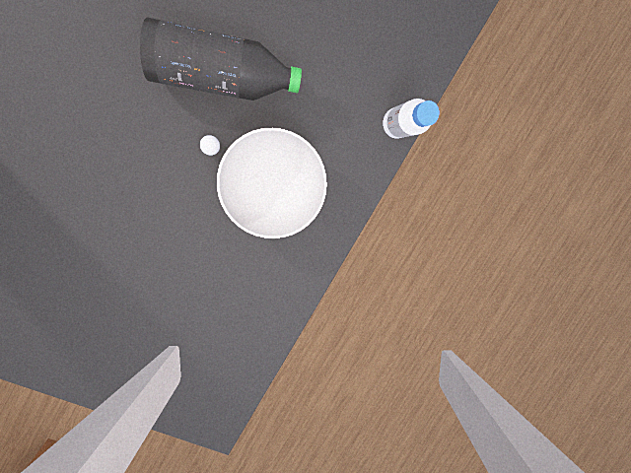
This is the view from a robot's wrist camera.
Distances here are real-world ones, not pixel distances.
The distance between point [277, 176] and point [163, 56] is 0.199 m.
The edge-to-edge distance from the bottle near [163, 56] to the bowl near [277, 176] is 0.039 m.
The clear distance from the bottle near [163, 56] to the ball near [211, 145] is 0.053 m.
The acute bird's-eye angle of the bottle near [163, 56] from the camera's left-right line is 8 degrees.
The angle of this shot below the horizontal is 75 degrees.
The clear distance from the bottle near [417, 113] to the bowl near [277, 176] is 0.117 m.
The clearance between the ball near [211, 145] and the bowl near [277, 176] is 0.021 m.
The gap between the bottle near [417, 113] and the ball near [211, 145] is 0.241 m.
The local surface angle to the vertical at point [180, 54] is 79 degrees.
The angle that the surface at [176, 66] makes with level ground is 33 degrees.
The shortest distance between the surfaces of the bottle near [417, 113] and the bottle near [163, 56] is 0.137 m.
